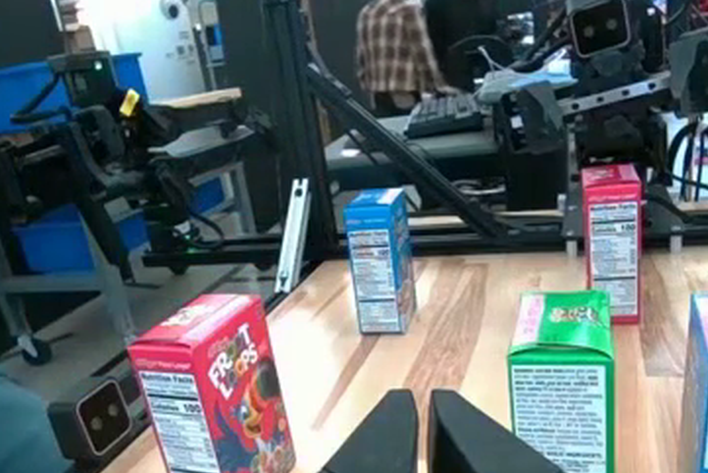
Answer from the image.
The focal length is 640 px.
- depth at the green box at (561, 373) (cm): 26
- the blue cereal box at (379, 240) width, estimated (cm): 6
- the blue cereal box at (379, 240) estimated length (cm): 13
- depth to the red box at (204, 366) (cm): 33
